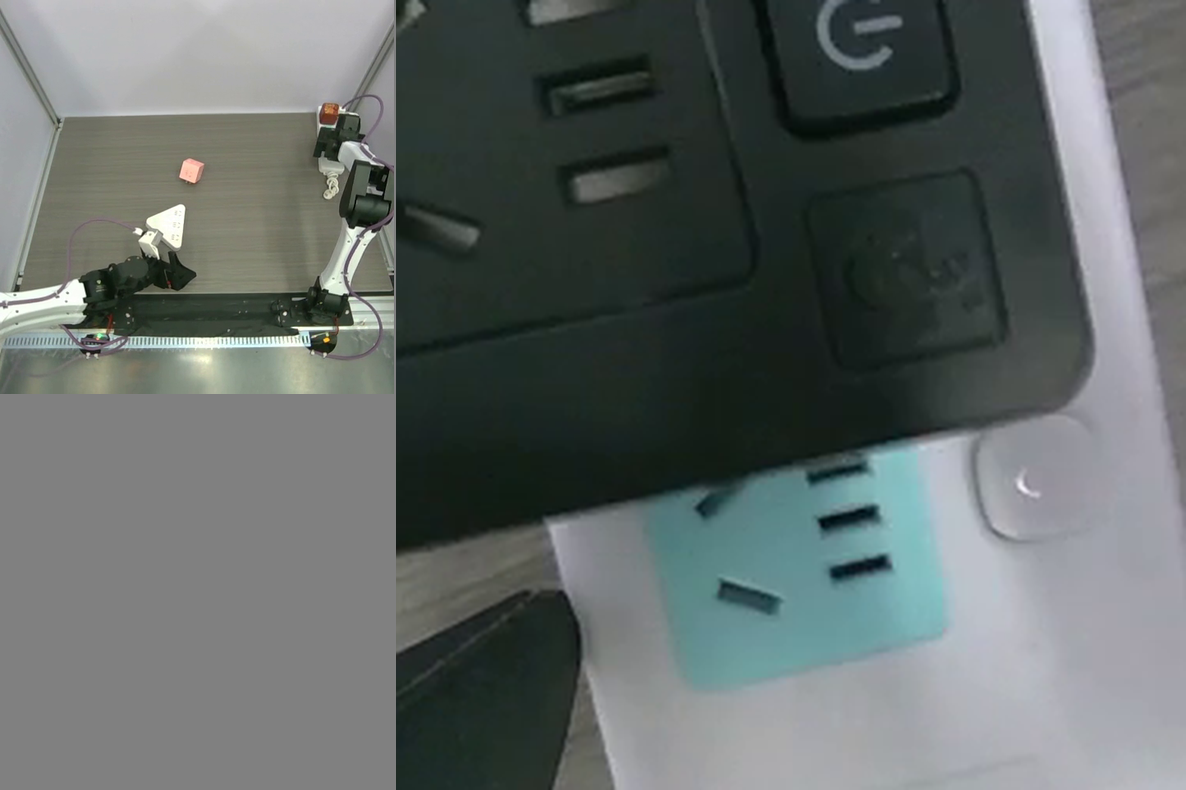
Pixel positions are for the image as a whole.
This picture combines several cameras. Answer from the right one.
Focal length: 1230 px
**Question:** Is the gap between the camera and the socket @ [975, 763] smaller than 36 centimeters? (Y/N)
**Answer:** Y.

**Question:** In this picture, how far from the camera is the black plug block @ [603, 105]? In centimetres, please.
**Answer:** 11.5

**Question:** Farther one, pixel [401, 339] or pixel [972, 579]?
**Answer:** pixel [972, 579]

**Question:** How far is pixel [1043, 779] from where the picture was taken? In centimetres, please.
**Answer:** 15.1

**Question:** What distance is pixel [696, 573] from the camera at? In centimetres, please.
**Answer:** 15.0

